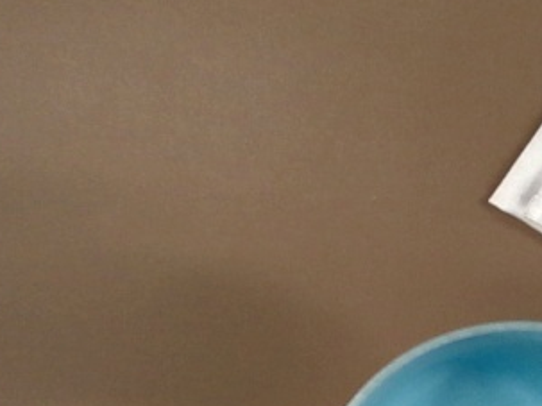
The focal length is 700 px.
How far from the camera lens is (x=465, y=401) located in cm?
19.0

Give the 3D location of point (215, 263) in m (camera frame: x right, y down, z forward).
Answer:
(-0.026, 0.030, 0.341)

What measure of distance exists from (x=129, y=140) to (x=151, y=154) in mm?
13

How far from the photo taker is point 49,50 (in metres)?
0.359

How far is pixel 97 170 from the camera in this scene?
0.354m

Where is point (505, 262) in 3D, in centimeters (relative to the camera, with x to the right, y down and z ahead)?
(10.8, 2.7, 30.7)

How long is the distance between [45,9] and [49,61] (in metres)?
0.025

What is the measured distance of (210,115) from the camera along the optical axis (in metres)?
0.340

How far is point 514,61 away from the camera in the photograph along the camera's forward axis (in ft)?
1.004

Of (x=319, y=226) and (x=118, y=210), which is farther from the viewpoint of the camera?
(x=118, y=210)

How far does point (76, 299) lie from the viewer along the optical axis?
0.358 meters

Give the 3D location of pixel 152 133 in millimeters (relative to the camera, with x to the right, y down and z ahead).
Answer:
(-55, -33, 347)

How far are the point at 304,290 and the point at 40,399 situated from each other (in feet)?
0.480

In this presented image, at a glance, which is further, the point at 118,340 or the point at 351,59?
the point at 118,340

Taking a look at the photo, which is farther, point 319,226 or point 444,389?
point 319,226

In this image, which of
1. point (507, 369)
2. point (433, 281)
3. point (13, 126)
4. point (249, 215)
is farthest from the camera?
point (13, 126)

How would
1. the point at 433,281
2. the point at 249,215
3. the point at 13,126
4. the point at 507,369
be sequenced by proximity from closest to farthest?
the point at 507,369 < the point at 433,281 < the point at 249,215 < the point at 13,126

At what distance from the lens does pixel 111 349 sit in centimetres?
35.4

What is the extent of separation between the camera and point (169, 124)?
345 millimetres

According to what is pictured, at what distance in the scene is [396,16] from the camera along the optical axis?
1.046ft

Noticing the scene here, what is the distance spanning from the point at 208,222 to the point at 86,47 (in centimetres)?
10.3

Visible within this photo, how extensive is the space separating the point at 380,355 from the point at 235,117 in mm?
132

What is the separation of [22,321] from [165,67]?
0.476ft
